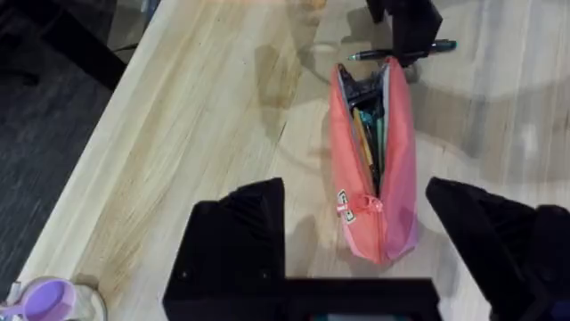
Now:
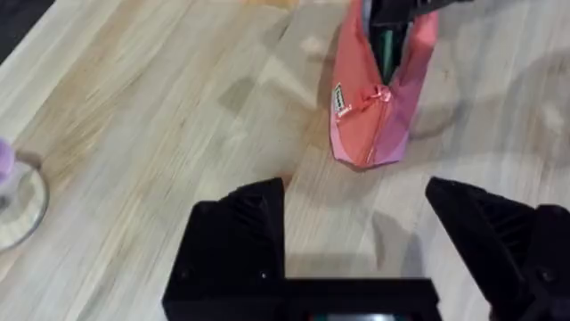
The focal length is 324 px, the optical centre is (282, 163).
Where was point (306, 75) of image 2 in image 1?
[309, 170]
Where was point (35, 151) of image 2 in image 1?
[91, 274]
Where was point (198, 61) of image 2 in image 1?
[212, 170]
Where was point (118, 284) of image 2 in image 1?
out of view
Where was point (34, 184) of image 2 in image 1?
[94, 305]
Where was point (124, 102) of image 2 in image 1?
[156, 219]
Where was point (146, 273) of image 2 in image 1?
out of view
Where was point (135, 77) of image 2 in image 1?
[163, 193]
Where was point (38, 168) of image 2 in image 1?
[96, 289]
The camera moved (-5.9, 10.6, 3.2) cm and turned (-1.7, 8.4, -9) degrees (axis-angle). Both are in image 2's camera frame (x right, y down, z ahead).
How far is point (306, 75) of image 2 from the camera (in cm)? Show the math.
Same point in image 1: (309, 170)
Lens distortion: small
With the camera's turn undone = (309, 170) rotated by (1.7, -8.4, 9) degrees = (261, 161)
Parallax in y = 161 - 75 = 86 px
Pixels from centre = 161 - 163 = -2 px
Depth = (focal length × move down - pixels from centre × move ahead) / parallax = (324 × 10.6 - (-2) × 3.2) / 86 = (3434.4 - (-6.4)) / 86 = 3440.8 / 86 = 40.0 cm
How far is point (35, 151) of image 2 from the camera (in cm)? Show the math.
Same point in image 1: (91, 274)
Lens distortion: small
With the camera's turn undone = (91, 274) rotated by (1.7, -8.4, 9) degrees = (6, 237)
Parallax in y = 237 - 151 = 86 px
Pixels from centre = 237 - 163 = 74 px
Depth = (focal length × move down - pixels from centre × move ahead) / parallax = (324 × 10.6 - 74 × 3.2) / 86 = (3434.4 - 236.8) / 86 = 3197.6 / 86 = 37.2 cm
